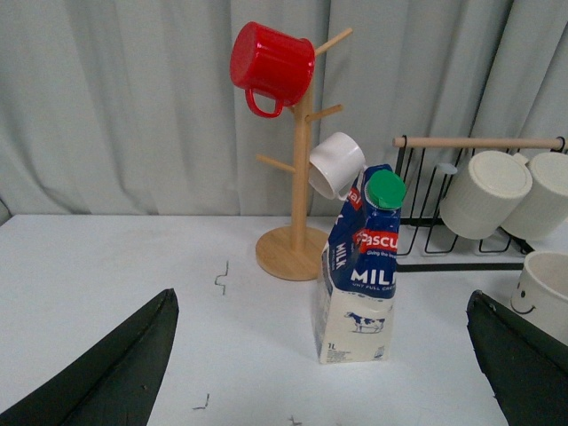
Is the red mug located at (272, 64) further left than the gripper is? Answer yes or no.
Yes
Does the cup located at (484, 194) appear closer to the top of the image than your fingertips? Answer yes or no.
Yes
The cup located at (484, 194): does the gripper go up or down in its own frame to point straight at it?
Down
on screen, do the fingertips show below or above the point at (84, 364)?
Above
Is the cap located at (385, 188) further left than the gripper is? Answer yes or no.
No
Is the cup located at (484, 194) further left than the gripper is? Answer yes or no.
No
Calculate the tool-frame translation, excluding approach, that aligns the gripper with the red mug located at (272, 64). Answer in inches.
Left by 0.8 in, up by 1.1 in
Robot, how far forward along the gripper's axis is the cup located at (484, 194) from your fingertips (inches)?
11.7 in
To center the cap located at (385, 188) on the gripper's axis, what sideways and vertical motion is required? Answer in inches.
Right by 2.8 in, down by 2.0 in
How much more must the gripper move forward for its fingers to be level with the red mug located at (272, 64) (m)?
0.302 m
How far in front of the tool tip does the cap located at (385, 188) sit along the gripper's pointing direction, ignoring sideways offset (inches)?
7.1 in
